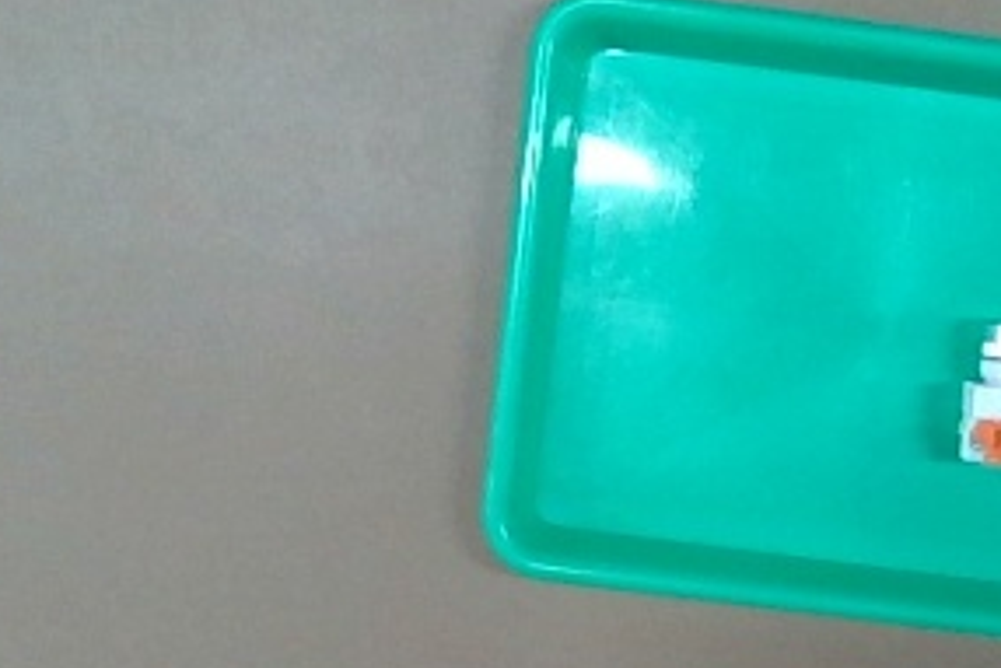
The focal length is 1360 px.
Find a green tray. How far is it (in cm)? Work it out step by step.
Position in the image: (747, 354)
Endpoints: (859, 616), (936, 33)
Size in pixels = sqrt((936 - 859)**2 + (616 - 33)**2) = 588 px
Actual size ~ 25.1 cm
Depth = focal length * actual size / size in pixels = 1360 * 25.1 / 588 = 58.1 cm
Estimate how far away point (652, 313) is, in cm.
60.7
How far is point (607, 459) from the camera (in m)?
0.619
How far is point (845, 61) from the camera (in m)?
0.574
